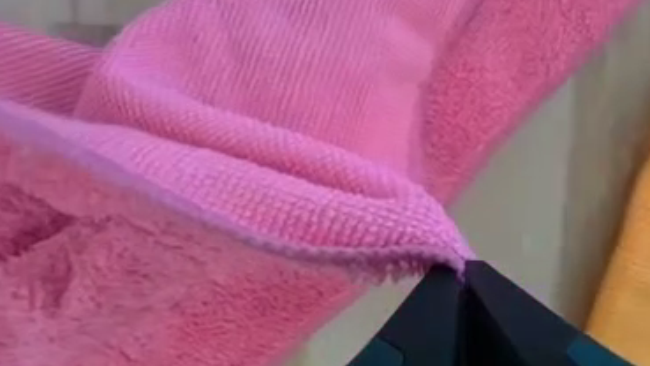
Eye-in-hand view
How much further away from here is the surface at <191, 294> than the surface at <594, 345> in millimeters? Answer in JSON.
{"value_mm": 114}
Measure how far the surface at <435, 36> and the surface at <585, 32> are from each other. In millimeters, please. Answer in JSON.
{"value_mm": 52}
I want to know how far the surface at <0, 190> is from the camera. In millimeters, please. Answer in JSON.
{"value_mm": 185}
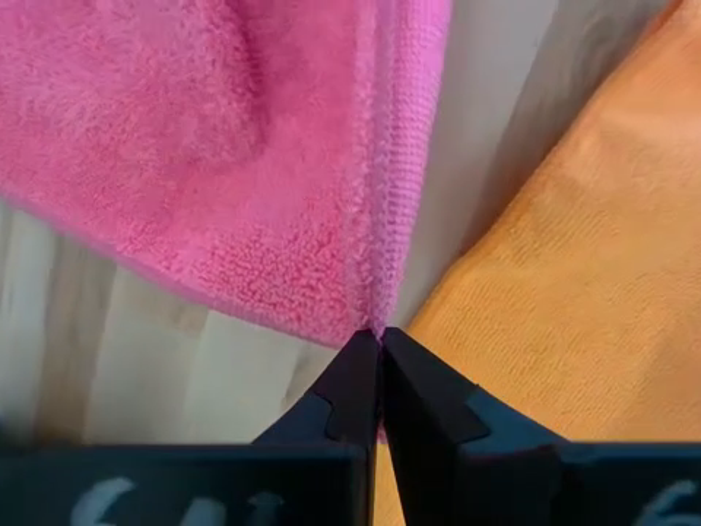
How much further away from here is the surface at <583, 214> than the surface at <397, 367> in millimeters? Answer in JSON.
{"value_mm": 82}
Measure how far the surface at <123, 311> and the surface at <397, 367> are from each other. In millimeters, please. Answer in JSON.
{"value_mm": 163}
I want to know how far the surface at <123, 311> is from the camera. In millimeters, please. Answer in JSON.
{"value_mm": 206}
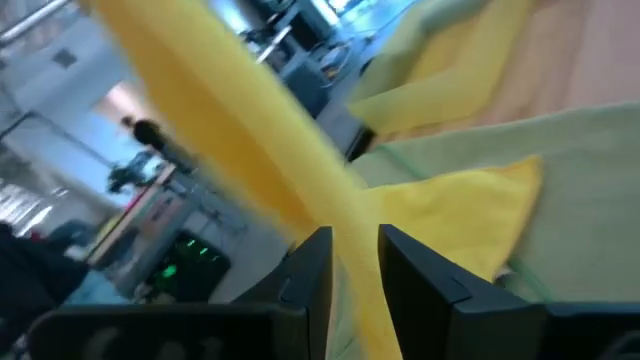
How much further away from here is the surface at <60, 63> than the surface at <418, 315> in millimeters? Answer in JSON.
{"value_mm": 2938}
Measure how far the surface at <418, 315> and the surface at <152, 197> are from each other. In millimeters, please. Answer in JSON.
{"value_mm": 2866}
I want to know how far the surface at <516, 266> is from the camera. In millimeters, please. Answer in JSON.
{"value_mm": 209}
